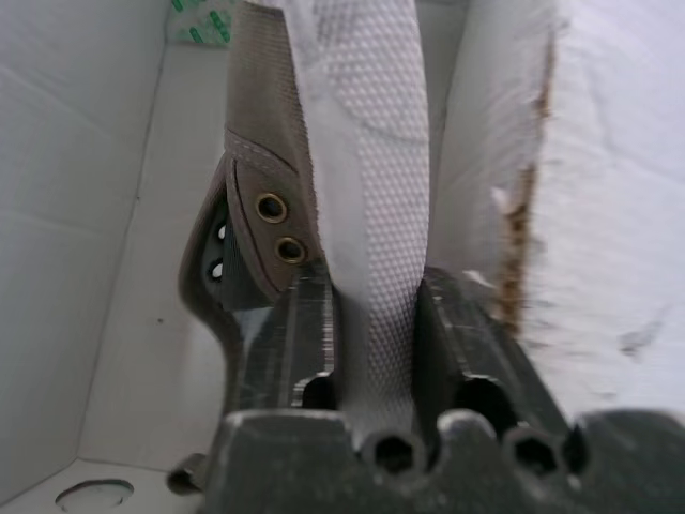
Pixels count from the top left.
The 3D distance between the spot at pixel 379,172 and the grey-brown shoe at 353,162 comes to 5 mm.
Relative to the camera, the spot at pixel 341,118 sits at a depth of 65 mm.
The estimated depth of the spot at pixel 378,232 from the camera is 71 mm.
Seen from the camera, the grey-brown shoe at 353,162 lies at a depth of 67 mm.
